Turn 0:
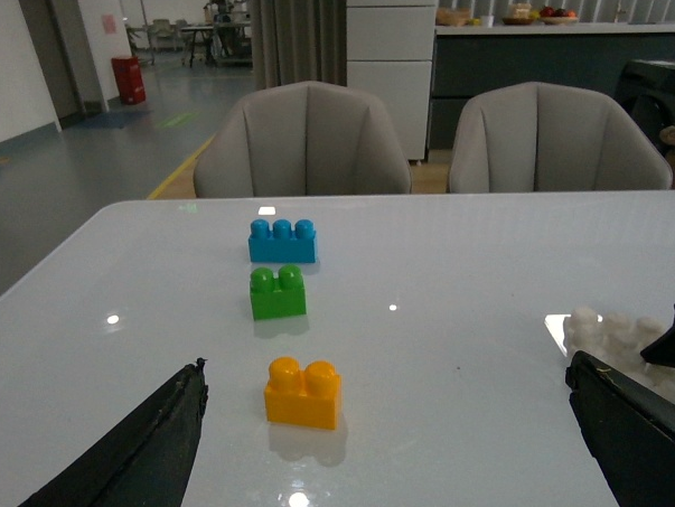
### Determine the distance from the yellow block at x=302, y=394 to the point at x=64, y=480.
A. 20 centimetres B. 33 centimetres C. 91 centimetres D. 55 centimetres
B.

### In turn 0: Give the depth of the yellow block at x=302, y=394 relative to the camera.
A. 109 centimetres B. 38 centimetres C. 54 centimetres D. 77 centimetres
B.

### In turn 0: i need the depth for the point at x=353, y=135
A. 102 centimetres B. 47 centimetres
A.

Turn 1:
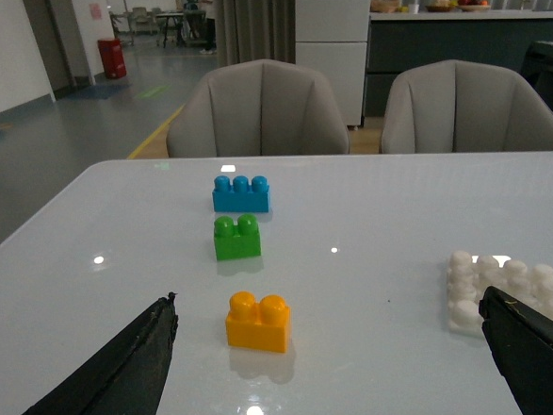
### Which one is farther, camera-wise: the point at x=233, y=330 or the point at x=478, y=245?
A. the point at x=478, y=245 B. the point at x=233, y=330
A.

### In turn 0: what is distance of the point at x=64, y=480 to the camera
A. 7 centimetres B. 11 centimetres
A.

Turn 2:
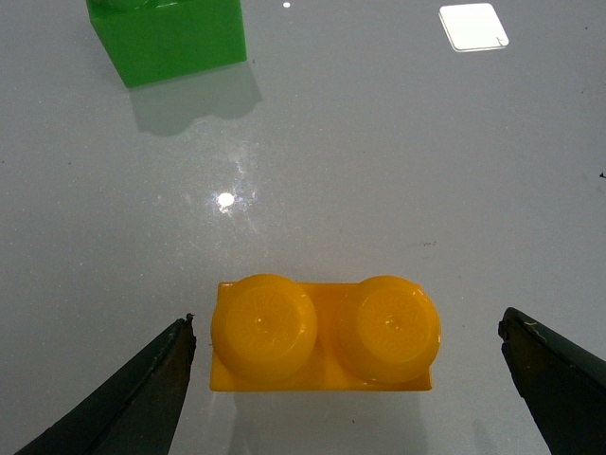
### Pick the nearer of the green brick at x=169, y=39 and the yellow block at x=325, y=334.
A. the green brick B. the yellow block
B.

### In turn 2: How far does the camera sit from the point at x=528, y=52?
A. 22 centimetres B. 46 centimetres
A.

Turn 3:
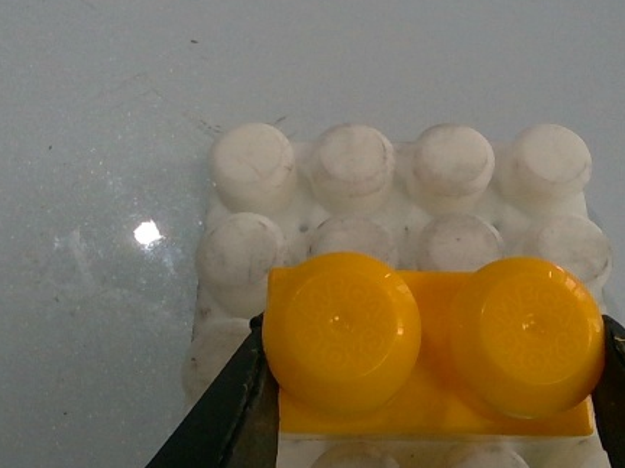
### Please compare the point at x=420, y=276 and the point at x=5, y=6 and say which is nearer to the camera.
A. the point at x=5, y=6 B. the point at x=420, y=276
B.

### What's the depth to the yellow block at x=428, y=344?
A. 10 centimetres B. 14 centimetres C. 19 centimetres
A.

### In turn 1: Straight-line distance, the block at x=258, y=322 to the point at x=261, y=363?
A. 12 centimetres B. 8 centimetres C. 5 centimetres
C.

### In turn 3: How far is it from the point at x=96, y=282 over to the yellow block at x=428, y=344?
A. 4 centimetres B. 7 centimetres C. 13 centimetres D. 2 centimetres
C.

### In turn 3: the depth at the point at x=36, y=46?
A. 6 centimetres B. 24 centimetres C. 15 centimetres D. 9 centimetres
B.

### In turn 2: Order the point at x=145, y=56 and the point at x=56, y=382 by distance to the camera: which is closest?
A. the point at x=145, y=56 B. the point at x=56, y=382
B.

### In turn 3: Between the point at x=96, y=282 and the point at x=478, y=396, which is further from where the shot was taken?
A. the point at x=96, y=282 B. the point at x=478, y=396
A.

